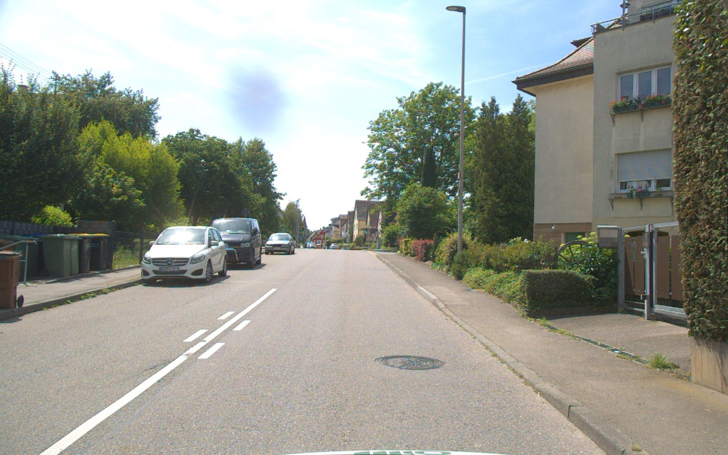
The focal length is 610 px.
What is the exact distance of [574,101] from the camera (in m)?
26.5

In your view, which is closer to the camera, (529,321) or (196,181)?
(529,321)

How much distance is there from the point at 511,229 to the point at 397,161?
22.6m

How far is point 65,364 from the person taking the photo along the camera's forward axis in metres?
6.61

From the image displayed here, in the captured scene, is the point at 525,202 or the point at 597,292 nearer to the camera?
the point at 597,292

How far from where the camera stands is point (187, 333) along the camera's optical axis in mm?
8837

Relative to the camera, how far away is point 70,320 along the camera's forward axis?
32.5 feet

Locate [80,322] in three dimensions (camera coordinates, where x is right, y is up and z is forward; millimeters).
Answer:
(-4598, -1493, 9719)

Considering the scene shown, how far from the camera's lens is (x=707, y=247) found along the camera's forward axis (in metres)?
5.45

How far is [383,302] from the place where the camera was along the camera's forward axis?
13187mm

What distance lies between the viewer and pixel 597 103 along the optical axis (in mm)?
25435

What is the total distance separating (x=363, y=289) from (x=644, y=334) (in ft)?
27.4

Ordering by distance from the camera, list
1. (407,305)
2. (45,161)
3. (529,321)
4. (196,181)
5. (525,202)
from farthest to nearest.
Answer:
(196,181), (525,202), (45,161), (407,305), (529,321)

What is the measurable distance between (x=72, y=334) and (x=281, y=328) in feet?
9.65

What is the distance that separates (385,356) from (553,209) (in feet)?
69.6

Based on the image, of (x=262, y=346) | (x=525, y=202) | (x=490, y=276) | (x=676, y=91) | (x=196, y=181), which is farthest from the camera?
(x=196, y=181)

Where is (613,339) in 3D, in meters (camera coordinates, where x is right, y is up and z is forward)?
(3.35, -1.52, 8.41)

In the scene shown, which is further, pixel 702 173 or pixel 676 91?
pixel 676 91

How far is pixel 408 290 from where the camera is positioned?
16.3 m

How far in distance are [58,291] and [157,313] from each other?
3.79 meters

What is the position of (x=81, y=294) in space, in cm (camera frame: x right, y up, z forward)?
(-619, -145, 1314)

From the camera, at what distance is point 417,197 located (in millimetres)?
39120

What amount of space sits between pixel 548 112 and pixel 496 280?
1558 cm
